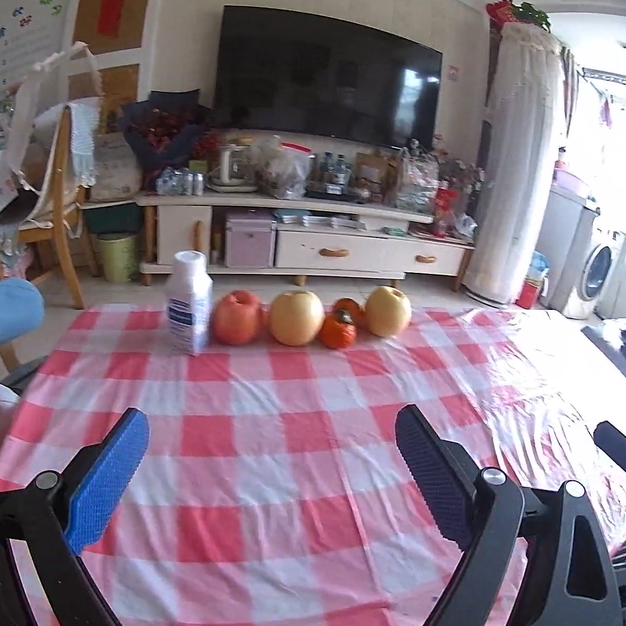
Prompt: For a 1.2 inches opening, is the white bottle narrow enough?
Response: nope

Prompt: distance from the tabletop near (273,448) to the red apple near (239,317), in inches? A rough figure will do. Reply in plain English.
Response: Between the tabletop and the red apple, the distance is 7 inches.

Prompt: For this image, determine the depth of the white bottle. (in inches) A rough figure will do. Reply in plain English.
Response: Looking through the camera, the white bottle is about 16 inches away.

